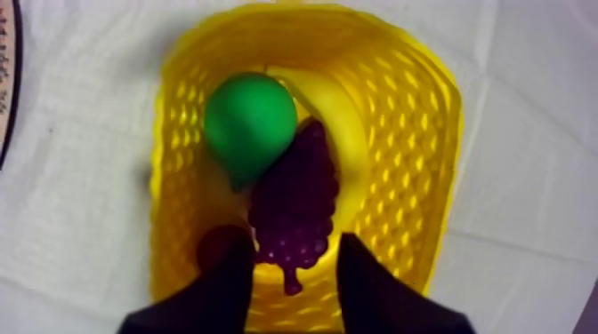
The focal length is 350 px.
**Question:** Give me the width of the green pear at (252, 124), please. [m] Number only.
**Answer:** 0.064

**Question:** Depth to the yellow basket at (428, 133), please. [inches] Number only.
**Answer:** 9.1

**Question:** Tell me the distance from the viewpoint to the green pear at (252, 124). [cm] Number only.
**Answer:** 21.0

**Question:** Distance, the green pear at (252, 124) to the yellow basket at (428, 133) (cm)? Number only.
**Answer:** 12.0

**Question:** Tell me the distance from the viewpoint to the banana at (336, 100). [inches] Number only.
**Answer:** 9.8

